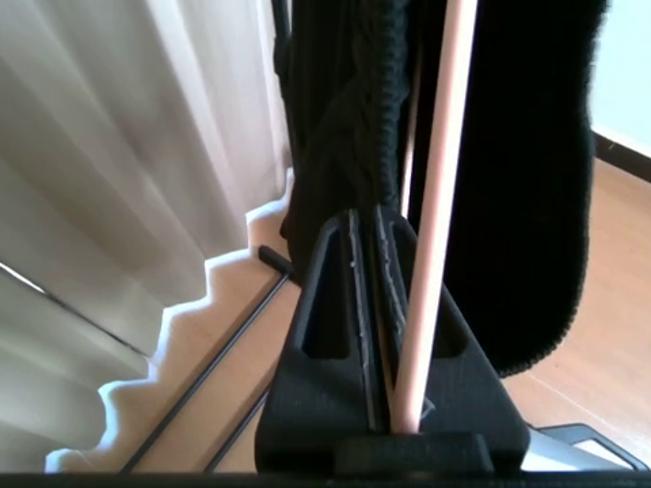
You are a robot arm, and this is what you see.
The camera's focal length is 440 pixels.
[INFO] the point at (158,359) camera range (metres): 1.27
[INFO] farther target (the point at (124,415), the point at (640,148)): point at (640,148)
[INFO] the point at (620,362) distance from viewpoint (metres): 1.19
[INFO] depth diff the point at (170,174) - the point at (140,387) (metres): -0.22
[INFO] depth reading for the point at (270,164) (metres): 1.32
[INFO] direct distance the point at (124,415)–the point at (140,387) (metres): 0.08
